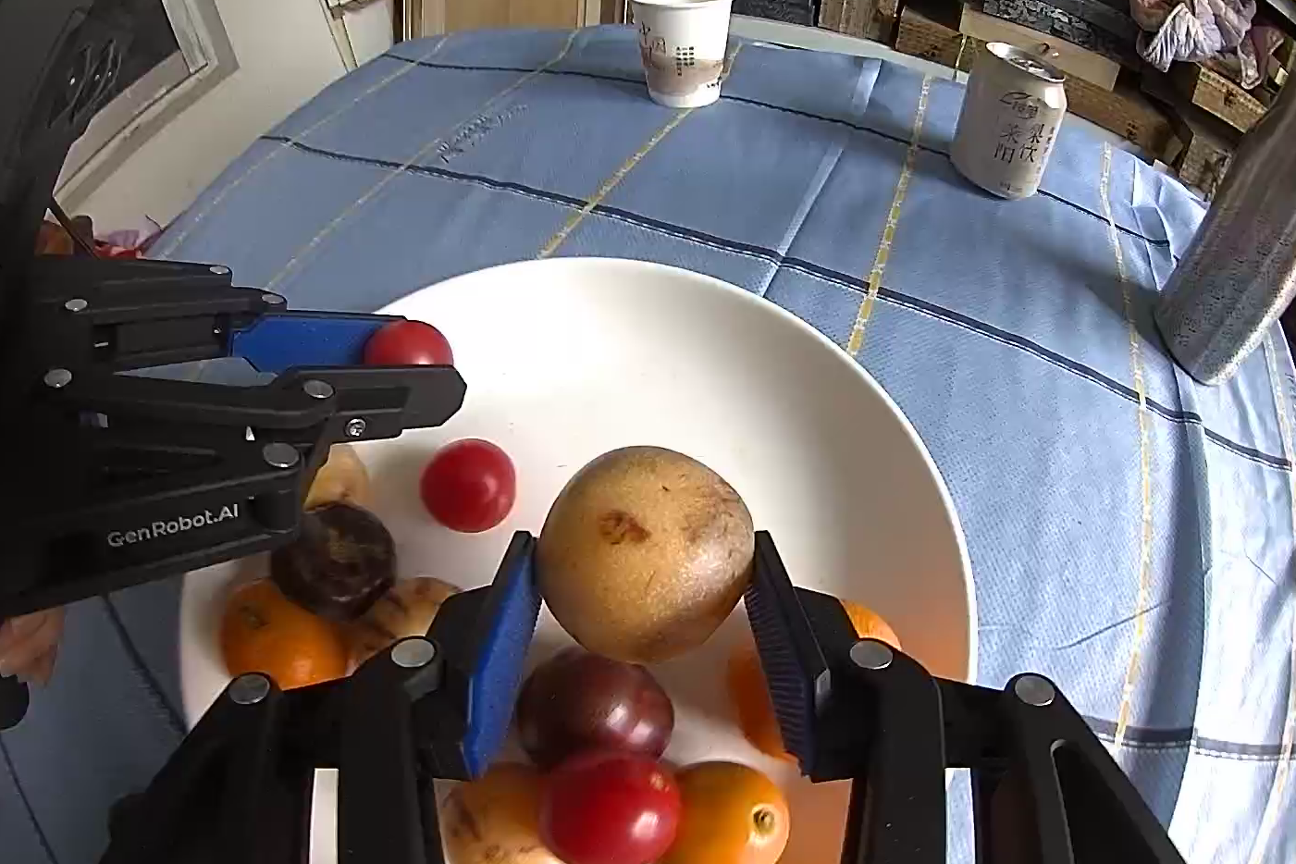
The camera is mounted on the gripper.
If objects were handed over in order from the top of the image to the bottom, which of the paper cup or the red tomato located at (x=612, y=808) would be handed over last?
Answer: the red tomato
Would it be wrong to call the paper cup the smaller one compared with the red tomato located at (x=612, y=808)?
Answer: yes
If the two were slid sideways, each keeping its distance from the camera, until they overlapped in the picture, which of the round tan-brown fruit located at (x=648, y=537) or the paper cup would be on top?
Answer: the round tan-brown fruit
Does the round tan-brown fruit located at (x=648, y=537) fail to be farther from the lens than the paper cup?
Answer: yes
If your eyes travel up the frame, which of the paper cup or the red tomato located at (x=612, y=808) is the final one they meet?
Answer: the paper cup
